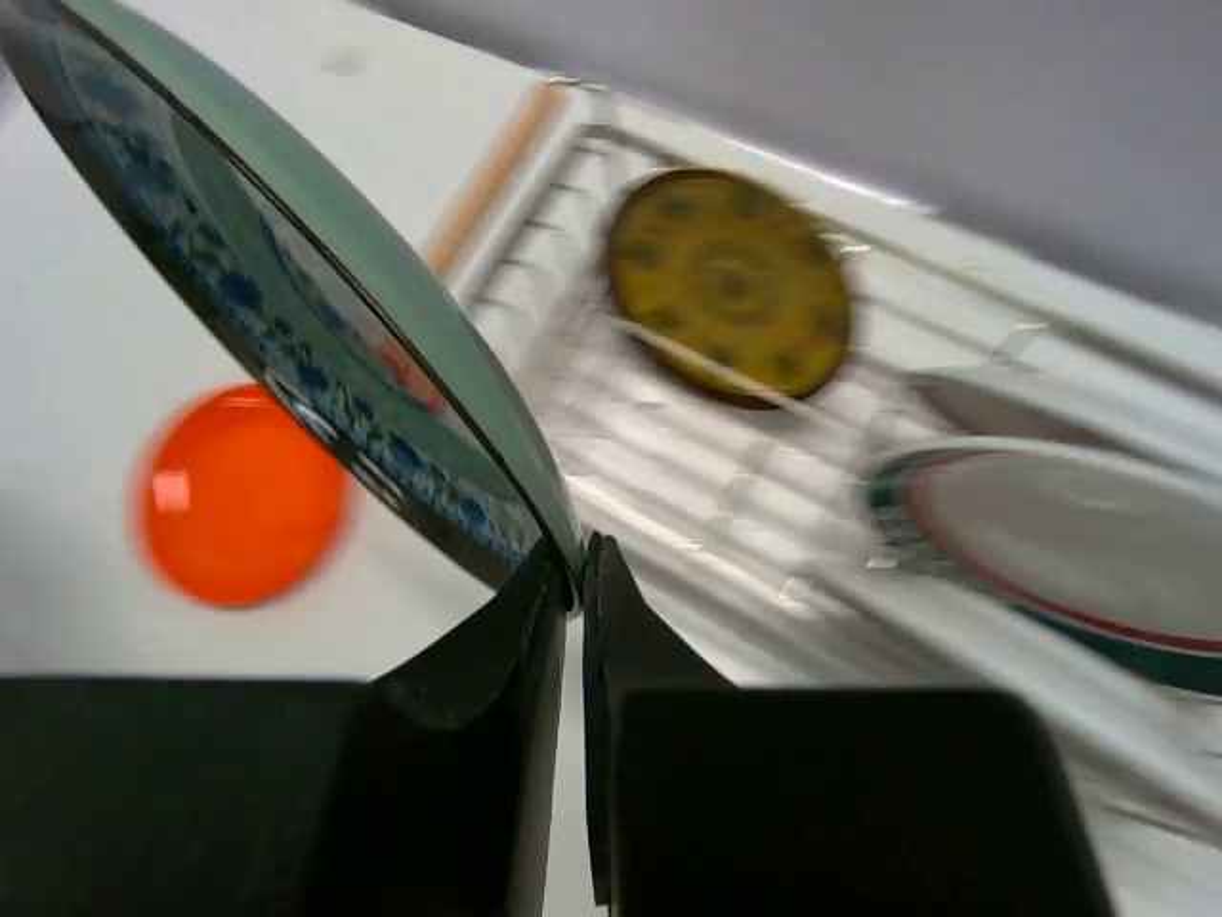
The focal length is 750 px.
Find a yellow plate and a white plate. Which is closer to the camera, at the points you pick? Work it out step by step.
Yellow plate: pixel (718, 266), depth ≈ 39.9 cm
White plate: pixel (1096, 543), depth ≈ 32.3 cm
Compare the depths: 32.3 < 39.9
Closer: white plate
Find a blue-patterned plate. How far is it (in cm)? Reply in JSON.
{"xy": [172, 176], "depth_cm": 14.7}
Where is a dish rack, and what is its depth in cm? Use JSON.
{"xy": [728, 505], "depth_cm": 45.9}
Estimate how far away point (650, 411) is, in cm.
48.0
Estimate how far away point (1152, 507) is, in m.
0.273
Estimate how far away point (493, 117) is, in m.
0.569
